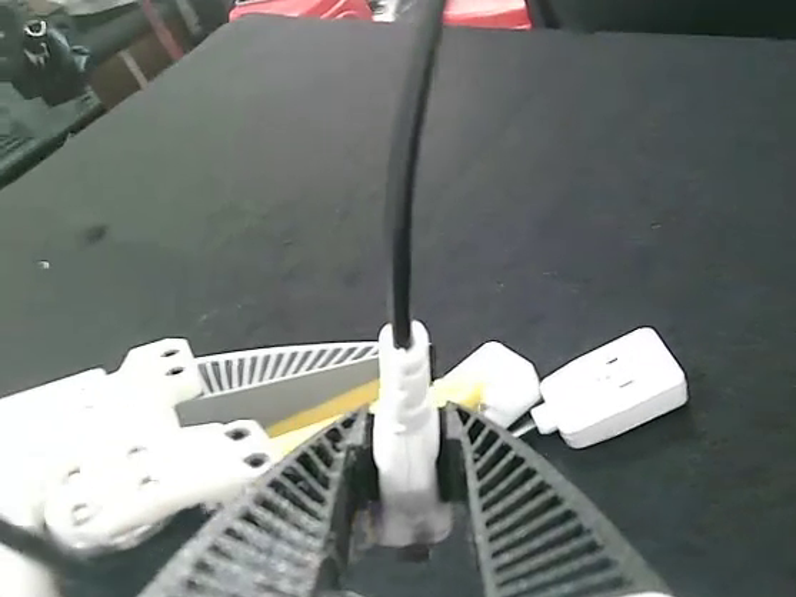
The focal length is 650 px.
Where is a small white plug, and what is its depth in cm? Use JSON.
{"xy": [626, 382], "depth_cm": 24.4}
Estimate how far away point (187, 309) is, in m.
0.40
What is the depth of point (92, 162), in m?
0.58
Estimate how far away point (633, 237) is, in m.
0.32
